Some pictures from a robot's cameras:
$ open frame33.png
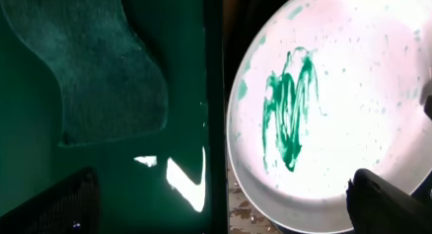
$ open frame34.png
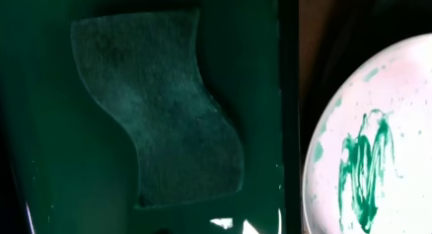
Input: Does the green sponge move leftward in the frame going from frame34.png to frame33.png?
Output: yes
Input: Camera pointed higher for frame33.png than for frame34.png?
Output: no
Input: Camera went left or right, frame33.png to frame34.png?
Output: left
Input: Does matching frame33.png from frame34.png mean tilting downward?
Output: yes
